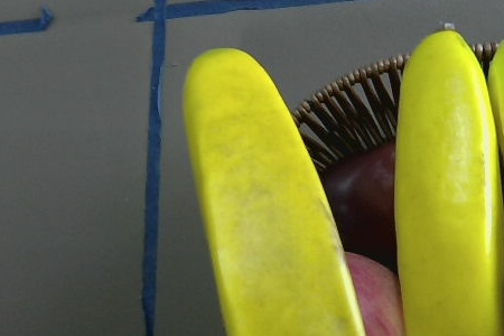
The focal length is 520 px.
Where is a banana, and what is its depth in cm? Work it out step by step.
Location: (447, 178)
Endpoints: (397, 235), (503, 228)
Size in pixels = √((503 - 397)² + (235 - 228)²) = 106 px
Actual size ≈ 3.9 cm
Distance from the camera = focal length × actual size / size in pixels = 520 × 3.9 / 106 = 19.1 cm
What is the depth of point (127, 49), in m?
0.357
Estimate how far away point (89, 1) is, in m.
0.370
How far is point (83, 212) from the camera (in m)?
0.354
